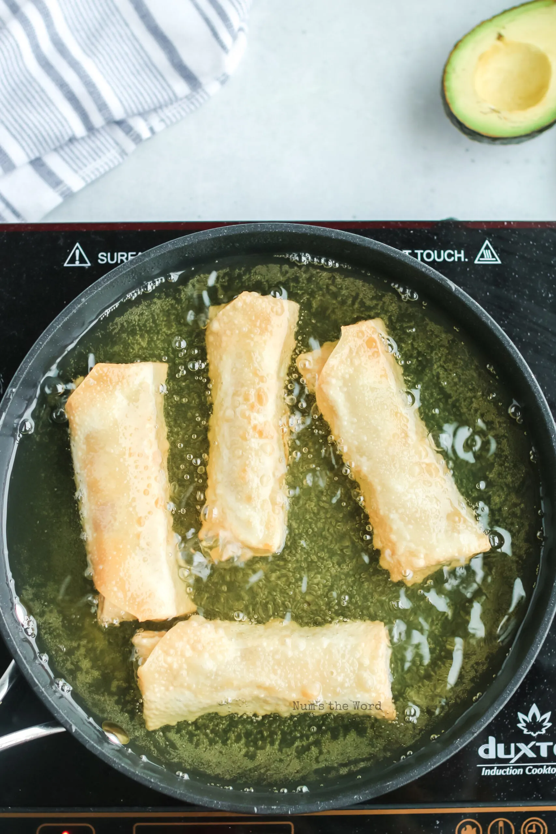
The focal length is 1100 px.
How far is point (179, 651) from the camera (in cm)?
49.1
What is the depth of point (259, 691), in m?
0.491
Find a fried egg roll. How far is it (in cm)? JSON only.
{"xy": [392, 456], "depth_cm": 49.4}
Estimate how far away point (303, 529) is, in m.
0.505
